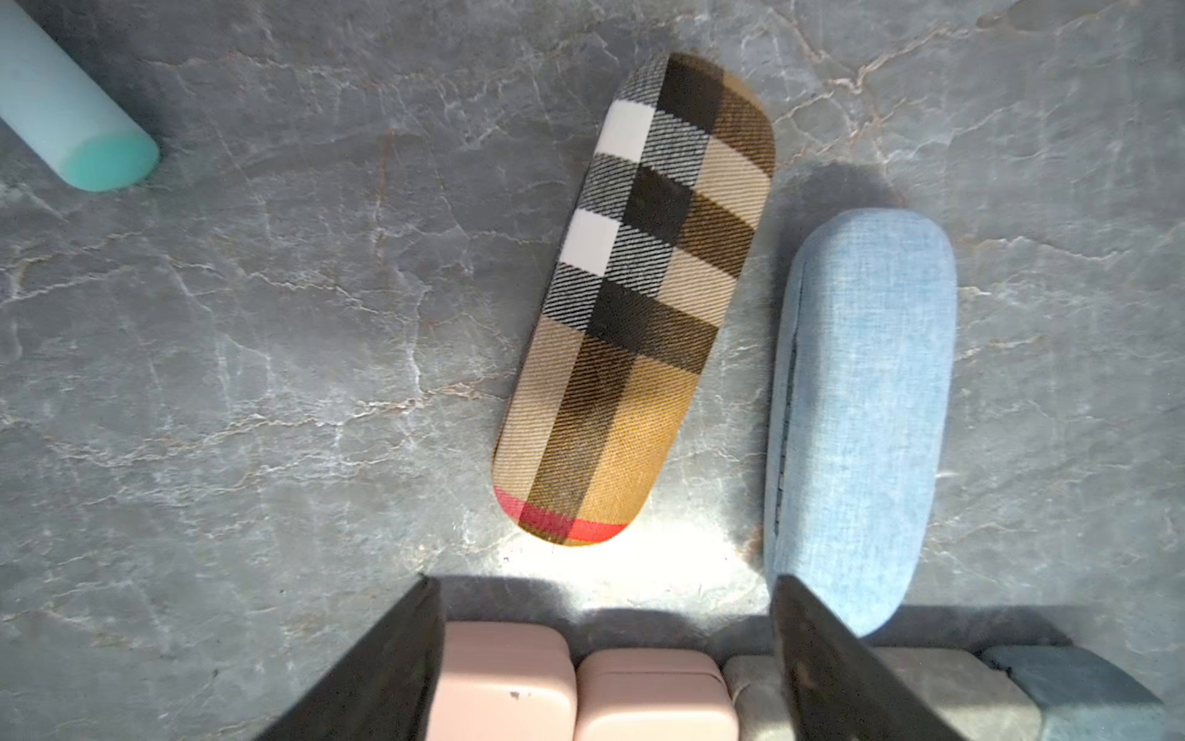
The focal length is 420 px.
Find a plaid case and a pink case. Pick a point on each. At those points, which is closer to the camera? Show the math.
Plaid case: pixel (681, 171), depth ~ 12.6 cm
Pink case: pixel (508, 677), depth ~ 15.6 cm
Compare the depths: 12.6 < 15.6
Closer: plaid case
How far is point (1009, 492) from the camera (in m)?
0.199
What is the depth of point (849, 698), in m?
0.067
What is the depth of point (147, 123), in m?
0.142
